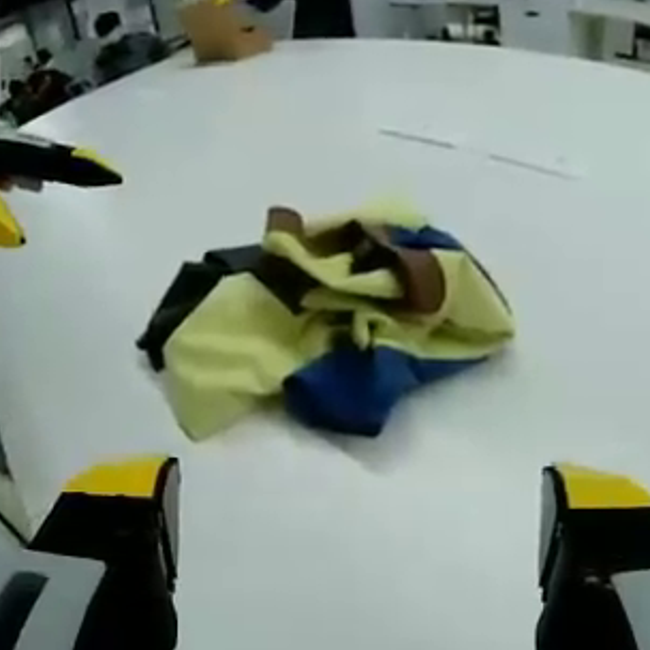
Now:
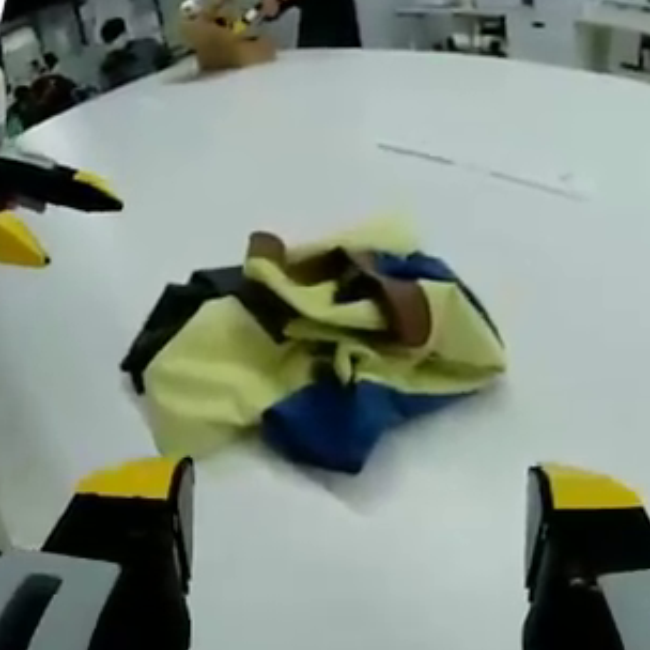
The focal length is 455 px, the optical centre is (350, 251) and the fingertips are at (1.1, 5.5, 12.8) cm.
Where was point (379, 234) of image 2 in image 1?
[389, 210]
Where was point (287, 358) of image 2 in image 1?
[305, 328]
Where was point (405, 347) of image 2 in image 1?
[419, 314]
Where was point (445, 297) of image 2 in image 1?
[458, 266]
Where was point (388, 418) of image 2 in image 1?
[404, 382]
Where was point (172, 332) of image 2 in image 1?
[189, 308]
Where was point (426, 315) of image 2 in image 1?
[440, 282]
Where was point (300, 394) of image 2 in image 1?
[320, 361]
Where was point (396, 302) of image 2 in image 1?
[412, 270]
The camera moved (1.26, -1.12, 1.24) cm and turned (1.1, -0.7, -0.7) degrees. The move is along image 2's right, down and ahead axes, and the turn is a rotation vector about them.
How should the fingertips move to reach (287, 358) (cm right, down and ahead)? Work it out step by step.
Same point in image 1: (305, 328)
Lens distortion: too large to triangulate
Depth by eye: about 27.1 cm
Right of the camera = (x - centre x) * depth / focal length = (287 - 350) * 27.1 / 455 = -3.8 cm
Down from the camera = (y - centre y) * depth / focal length = (358 - 251) * 27.1 / 455 = 6.4 cm
From the fingertips = (right, down, depth) - fingertips = (-3.8, 6.4, 27.1) - (1.1, 5.5, 12.8) = (-4.9, 0.9, 14.3) cm
Would the fingertips close on that exact spot? no
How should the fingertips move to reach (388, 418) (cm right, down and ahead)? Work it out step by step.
Same point in image 1: (404, 382)
Lens distortion: too large to triangulate
Depth by eye: about 22.9 cm
Right of the camera: about 2.0 cm
Down from the camera: about 8.8 cm
From the fingertips = (right, down, depth) - fingertips = (2.0, 8.8, 22.9) - (1.1, 5.5, 12.8) = (0.9, 3.3, 10.1) cm
Would the fingertips close on that exact spot? no
